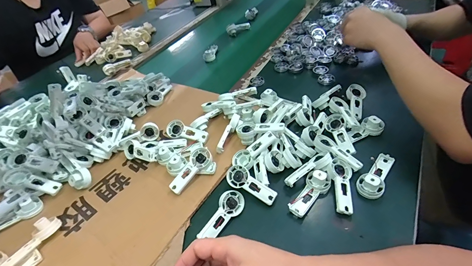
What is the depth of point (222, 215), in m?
0.40
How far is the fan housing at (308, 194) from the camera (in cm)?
41.5
